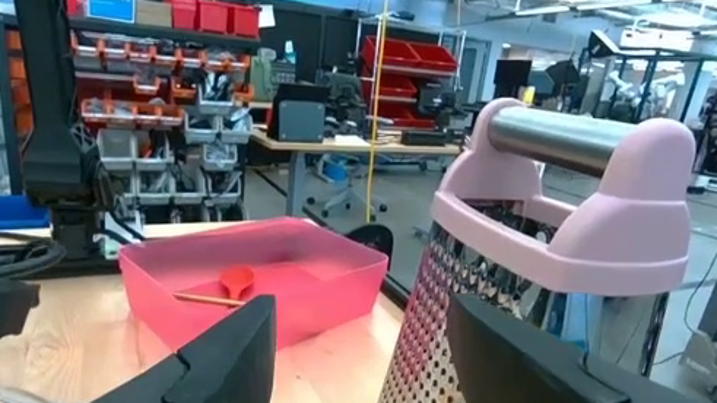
end effector lateral offset to the metal grater at pixel (532, 259) = Right by 3 in.
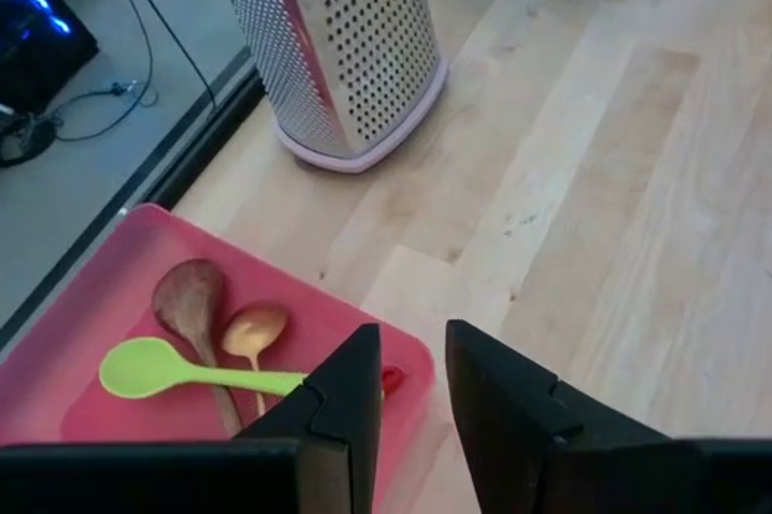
end effector lateral offset to the brown spoon at pixel (192, 298) = Left by 6 in.
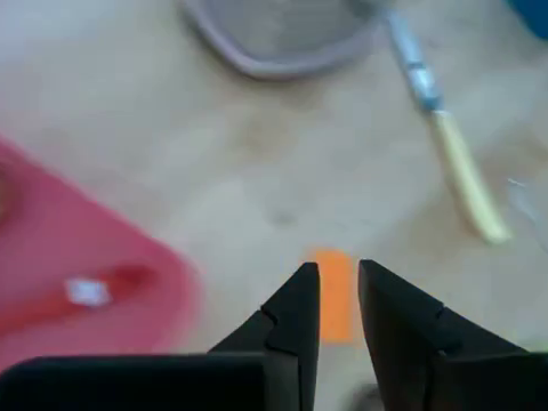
end effector lateral offset to the red spoon at pixel (58, 307) = Left by 6 in.
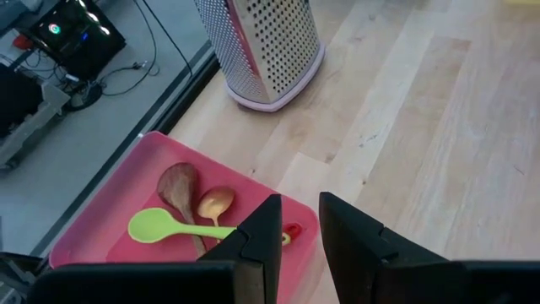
end effector lateral offset to the light green spoon at pixel (169, 227) = Left by 5 in.
